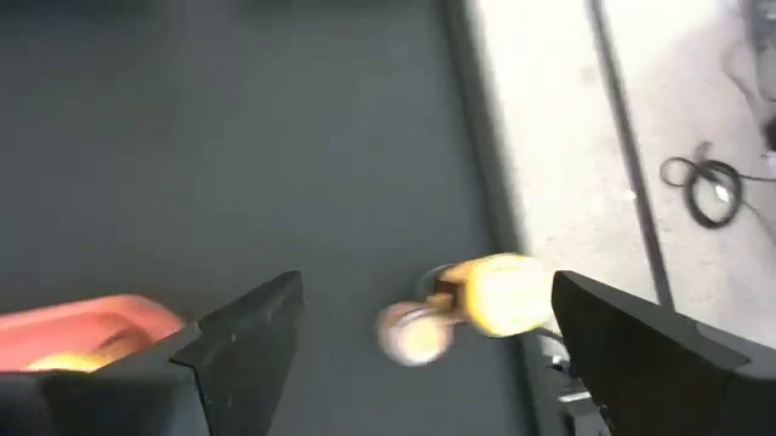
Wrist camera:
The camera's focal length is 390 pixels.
to point at the yellow-lidded jar at pixel (503, 294) how must the gripper move in left right and up down
Report lengths in mm. -> right by 61 millimetres and down by 75 millimetres
Checking: how far is the yellow-lidded jar at pixel (503, 294) from my camera right now, in mm? -> 246 millimetres
